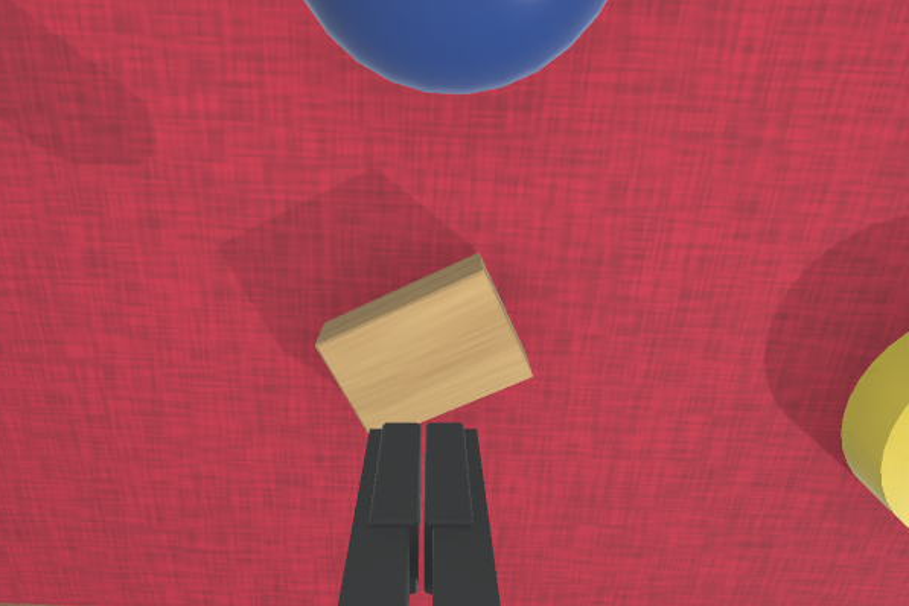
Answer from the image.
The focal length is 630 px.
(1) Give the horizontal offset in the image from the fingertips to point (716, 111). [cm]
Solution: Right 7.5 centimetres
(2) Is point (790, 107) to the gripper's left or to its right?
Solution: Right
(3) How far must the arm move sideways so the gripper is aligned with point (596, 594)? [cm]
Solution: Right 6.2 centimetres
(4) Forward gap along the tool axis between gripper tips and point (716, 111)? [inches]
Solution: ~1.8 inches
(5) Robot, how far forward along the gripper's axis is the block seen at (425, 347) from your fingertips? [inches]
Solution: ~1.2 inches
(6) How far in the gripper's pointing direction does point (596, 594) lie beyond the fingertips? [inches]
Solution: ~2.0 inches
